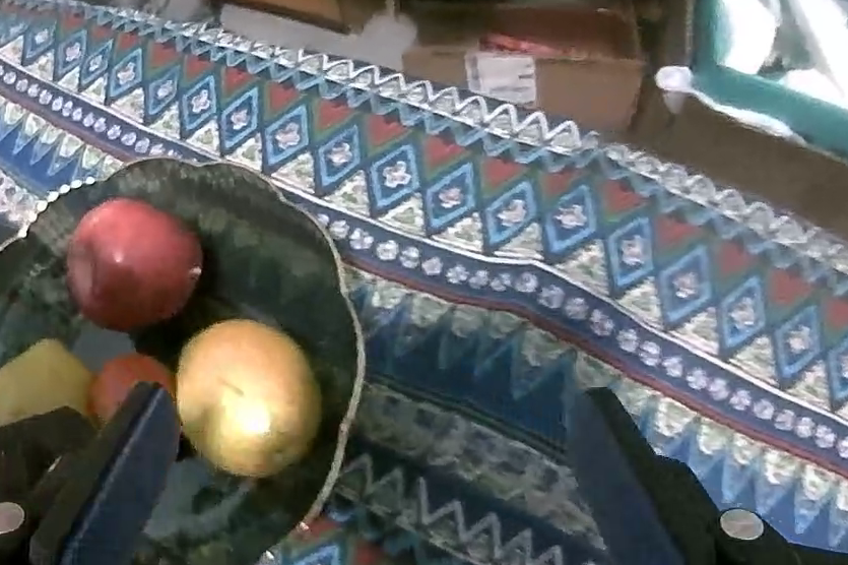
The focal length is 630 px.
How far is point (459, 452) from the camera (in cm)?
25.4
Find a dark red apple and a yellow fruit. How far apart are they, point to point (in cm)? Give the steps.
Dark red apple: at (133, 257), depth ≈ 29.5 cm
Yellow fruit: at (246, 390), depth ≈ 24.7 cm
Difference in the image plane ≈ 8.5 cm
Depth difference = 29.5 − 24.7 = 4.8 cm
Straight-line distance = √(difference in the image plane² + depth difference²) = √(8.5² + 4.8²) = 9.8 cm
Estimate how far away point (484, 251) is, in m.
0.314
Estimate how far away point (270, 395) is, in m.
0.246
